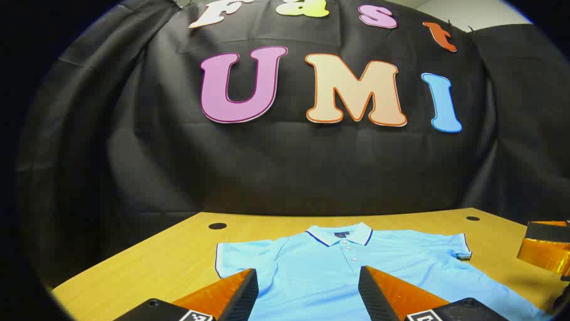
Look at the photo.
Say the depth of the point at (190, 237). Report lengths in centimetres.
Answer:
42.5 cm.
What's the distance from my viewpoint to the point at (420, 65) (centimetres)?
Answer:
57.1 cm.
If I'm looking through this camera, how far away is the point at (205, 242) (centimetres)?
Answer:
40.4 cm.
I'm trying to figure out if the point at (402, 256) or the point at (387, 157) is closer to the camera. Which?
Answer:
The point at (402, 256).
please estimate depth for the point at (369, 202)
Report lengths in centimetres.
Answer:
58.4 cm.
